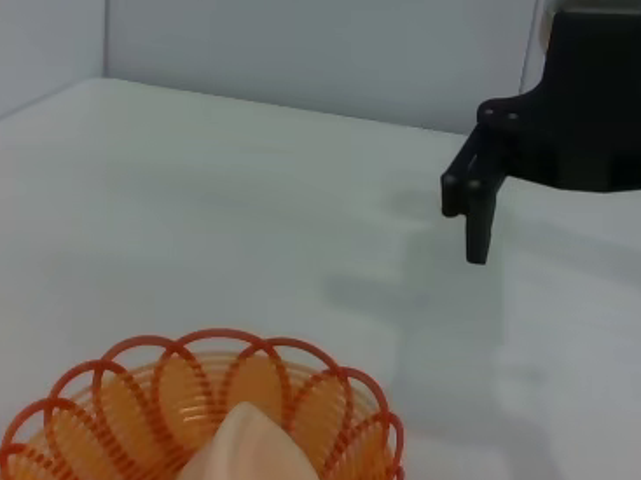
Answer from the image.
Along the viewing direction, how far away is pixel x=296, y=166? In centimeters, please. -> 81.4 centimeters or so.
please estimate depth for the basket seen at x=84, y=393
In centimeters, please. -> 41.7 centimeters or so.
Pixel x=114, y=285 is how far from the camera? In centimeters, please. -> Depth: 59.4 centimeters.
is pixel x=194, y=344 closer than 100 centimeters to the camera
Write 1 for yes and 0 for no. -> 1
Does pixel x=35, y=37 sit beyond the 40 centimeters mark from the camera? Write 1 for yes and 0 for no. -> 1
